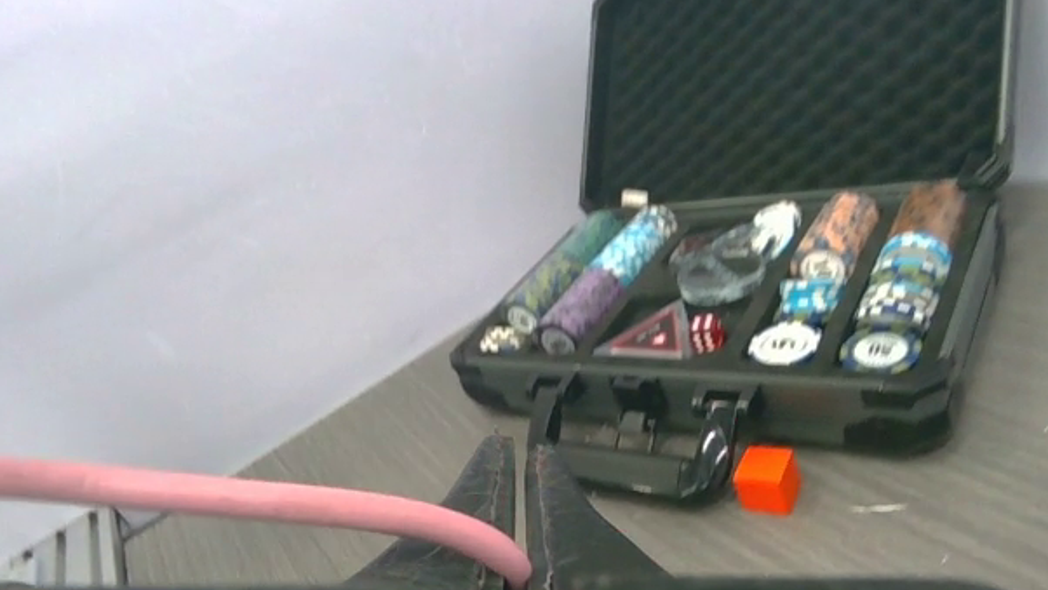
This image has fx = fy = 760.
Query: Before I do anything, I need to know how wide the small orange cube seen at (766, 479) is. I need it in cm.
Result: About 3.5cm, judging by the image.
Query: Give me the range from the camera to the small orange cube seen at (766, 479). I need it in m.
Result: The depth is 0.385m.
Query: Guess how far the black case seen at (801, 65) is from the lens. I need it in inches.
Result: The depth is 22.7in.
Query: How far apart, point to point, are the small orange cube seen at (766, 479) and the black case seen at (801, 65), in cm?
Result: That's roughly 35.9cm.
